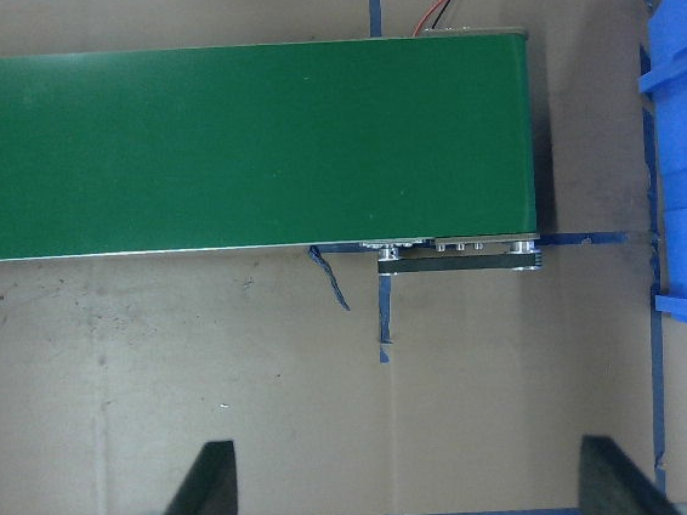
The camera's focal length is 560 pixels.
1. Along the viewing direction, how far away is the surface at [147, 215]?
I'd estimate 419 mm.
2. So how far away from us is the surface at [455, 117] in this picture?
Somewhere near 417 mm.
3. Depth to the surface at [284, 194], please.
I'd estimate 418 mm.
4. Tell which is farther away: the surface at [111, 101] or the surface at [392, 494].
The surface at [392, 494], it's more distant.
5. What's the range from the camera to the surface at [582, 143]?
It's about 485 mm away.
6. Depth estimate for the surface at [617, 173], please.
Around 485 mm.
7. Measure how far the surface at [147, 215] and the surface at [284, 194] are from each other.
The distance is about 101 mm.
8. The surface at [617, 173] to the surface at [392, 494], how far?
Looks like 341 mm.
